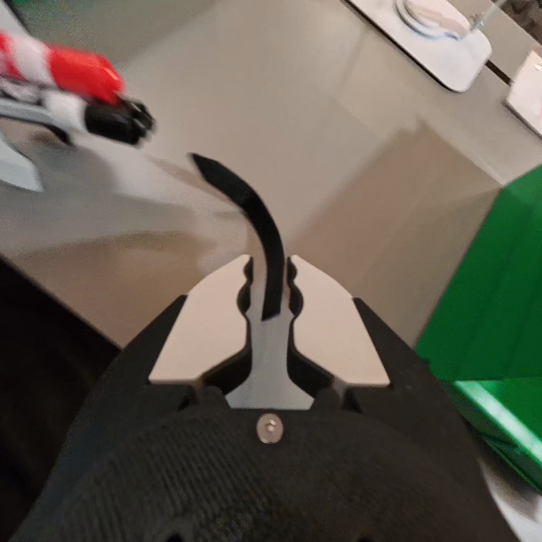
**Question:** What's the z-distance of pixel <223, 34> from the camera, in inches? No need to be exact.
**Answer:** Approx. 9in.

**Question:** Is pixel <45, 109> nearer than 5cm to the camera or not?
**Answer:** No.

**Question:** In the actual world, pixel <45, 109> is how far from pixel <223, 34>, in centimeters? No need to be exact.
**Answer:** Approx. 22cm.

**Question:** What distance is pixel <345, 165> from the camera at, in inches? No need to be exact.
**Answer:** Approx. 9in.

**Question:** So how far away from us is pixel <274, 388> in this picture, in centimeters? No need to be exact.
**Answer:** Approx. 17cm.

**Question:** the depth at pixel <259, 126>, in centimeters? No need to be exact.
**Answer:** Approx. 22cm.

